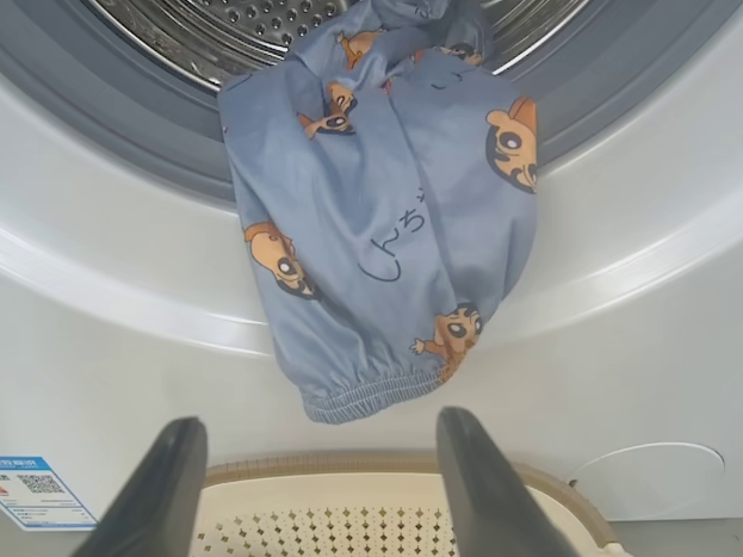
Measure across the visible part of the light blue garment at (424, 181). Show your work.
Actual size ≈ 11.5 cm
Edges: (245, 229), (534, 152)
Apparent size = √((534 − 245)² + (229 − 152)²) = 299 px
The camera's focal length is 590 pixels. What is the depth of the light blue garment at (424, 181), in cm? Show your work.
Depth = focal length × actual size ÷ apparent size = 590 × 11.5 ÷ 299 = 22.7 cm
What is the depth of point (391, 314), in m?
0.22
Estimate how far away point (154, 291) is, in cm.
29.6
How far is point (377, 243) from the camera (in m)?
0.21
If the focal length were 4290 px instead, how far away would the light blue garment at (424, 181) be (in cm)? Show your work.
Depth = focal length × actual size ÷ apparent size = 4290 × 11.5 ÷ 299 = 165.0 cm
